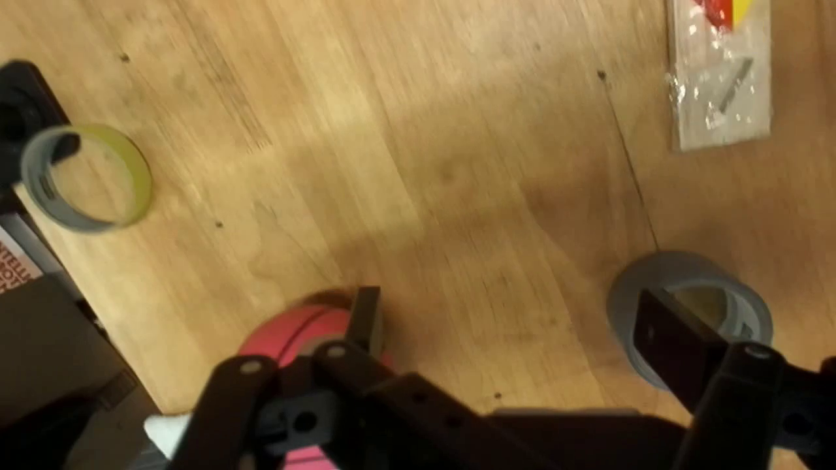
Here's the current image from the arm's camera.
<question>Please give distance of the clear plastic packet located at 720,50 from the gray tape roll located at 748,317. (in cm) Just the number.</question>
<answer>17.2</answer>
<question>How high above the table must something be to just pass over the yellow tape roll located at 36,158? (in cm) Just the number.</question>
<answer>2.9</answer>
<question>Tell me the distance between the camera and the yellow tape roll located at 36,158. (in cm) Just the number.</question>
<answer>35.7</answer>
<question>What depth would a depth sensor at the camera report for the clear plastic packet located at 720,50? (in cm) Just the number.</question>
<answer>29.2</answer>
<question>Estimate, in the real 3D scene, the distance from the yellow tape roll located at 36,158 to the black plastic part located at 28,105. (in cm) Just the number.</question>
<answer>4.1</answer>
